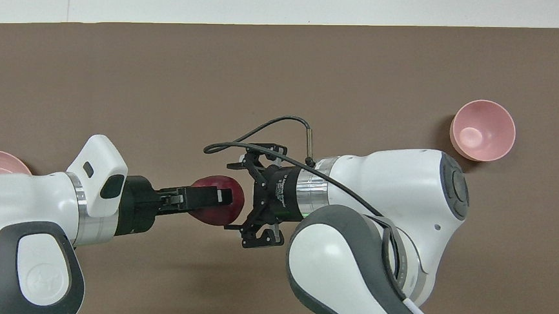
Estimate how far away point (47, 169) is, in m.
0.88
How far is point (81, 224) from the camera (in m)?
0.49
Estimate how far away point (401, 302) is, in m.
0.36
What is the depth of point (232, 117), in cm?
90.1
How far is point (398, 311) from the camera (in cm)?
35.5
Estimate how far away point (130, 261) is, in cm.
86.0
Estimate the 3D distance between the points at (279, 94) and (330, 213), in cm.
55.0
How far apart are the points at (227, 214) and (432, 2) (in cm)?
68.1
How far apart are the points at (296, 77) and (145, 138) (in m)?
0.34
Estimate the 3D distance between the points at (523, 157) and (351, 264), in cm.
70.4
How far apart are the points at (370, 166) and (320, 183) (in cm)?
6.4
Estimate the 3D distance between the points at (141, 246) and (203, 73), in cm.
37.7
